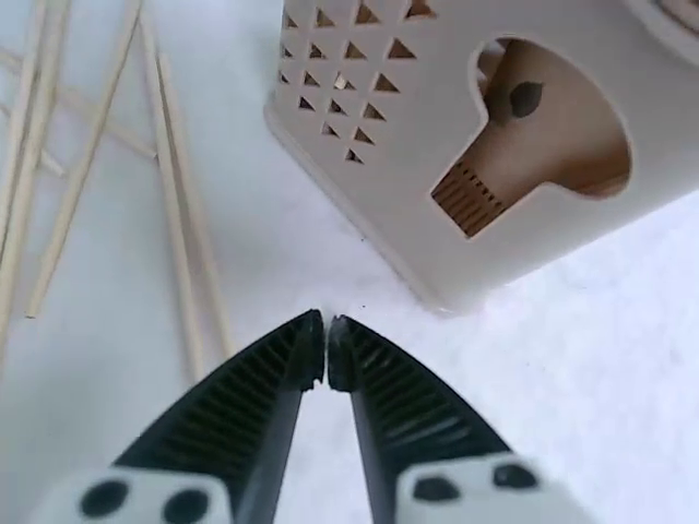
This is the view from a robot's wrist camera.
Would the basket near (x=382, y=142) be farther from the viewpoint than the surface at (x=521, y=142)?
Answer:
yes
